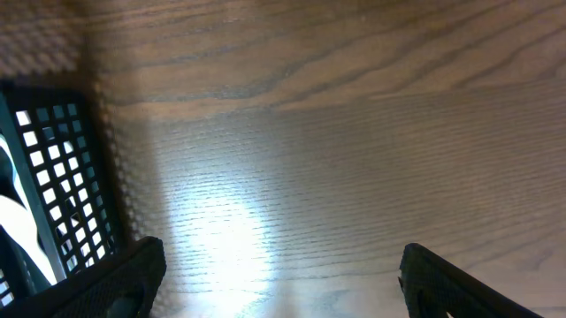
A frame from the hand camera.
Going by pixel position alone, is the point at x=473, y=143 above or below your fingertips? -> above
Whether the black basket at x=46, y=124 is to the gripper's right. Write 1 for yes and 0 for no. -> 0
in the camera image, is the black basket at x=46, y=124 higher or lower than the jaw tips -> higher
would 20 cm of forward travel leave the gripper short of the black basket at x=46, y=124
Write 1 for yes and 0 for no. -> 0
